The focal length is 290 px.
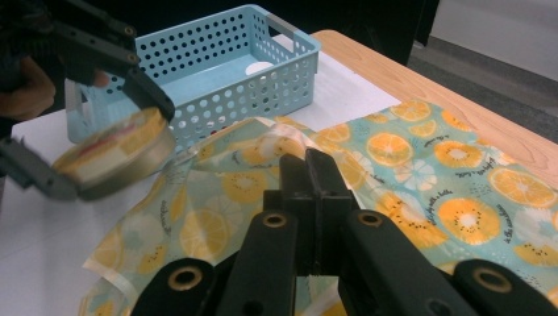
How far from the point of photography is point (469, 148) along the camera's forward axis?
0.313 m

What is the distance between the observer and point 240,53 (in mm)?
506

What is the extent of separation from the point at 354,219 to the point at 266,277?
3.0 cm

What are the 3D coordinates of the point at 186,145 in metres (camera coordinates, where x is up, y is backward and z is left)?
(0.014, -0.335, 0.108)

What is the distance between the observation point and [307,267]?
0.270ft

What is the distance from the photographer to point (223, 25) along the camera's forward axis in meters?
0.467

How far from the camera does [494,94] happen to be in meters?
1.349

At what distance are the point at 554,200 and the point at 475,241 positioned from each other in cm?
8.3

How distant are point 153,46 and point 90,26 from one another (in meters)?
0.274

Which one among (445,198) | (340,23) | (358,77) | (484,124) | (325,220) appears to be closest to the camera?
(325,220)

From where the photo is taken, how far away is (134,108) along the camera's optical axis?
43.4 cm

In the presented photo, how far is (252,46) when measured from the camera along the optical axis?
0.504 metres

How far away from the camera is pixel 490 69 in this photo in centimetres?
144.5

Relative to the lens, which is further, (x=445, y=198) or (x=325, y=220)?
(x=445, y=198)

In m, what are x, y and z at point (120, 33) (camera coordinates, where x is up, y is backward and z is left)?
(0.085, -0.193, 0.108)

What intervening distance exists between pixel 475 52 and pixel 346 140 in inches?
61.88

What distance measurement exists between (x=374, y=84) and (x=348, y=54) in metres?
0.134

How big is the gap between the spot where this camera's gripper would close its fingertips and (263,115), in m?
0.266

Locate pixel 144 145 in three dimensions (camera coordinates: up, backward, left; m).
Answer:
(0.007, -0.154, 0.072)

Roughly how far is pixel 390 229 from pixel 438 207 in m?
0.244

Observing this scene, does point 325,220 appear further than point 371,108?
No

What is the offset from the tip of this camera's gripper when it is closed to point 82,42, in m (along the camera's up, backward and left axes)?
(0.075, -0.057, 0.126)

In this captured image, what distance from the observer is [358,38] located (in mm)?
1459

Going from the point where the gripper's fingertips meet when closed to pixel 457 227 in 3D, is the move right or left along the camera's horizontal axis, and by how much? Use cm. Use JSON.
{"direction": "right", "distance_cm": 15.4}

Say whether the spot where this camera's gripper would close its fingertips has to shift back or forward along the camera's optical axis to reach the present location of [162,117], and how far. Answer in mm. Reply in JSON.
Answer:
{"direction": "forward", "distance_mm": 60}

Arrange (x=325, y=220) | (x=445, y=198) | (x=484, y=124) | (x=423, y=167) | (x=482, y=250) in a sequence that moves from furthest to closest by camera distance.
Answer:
(x=484, y=124) > (x=423, y=167) > (x=445, y=198) > (x=482, y=250) > (x=325, y=220)

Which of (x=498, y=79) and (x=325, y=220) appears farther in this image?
(x=498, y=79)
